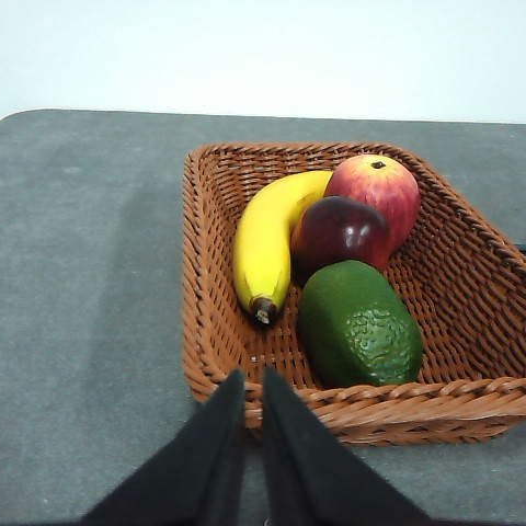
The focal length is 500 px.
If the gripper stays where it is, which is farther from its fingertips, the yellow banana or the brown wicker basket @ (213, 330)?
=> The yellow banana
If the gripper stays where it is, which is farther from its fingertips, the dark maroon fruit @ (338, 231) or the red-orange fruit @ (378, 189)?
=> The red-orange fruit
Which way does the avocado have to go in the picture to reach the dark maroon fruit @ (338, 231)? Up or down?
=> Up
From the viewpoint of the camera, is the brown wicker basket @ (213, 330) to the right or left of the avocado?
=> Left
